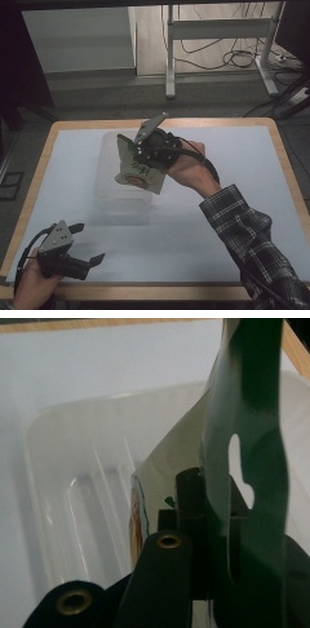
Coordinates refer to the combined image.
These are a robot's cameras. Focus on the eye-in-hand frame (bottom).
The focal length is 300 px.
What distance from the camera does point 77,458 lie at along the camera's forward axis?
259mm

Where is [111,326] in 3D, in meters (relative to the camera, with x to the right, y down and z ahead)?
(-0.054, -0.183, 0.382)

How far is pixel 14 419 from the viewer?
0.996ft

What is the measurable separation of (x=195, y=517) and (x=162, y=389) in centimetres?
16.3

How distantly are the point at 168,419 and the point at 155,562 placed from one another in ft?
0.660

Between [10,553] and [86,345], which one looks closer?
[10,553]

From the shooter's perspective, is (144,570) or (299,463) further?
(299,463)

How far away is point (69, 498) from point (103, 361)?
0.565ft

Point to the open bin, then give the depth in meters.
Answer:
(83,490), 0.279 meters

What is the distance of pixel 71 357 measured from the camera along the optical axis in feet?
1.145

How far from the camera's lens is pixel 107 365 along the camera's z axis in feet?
1.154

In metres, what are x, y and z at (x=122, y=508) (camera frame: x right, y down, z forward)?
(-0.029, 0.032, 0.275)

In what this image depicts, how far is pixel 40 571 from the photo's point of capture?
0.803 feet

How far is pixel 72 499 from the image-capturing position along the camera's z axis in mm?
274

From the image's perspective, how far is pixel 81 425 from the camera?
8.98 inches

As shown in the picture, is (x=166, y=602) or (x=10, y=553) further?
(x=10, y=553)

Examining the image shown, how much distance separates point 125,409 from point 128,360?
0.157m

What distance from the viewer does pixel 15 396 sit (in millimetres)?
315
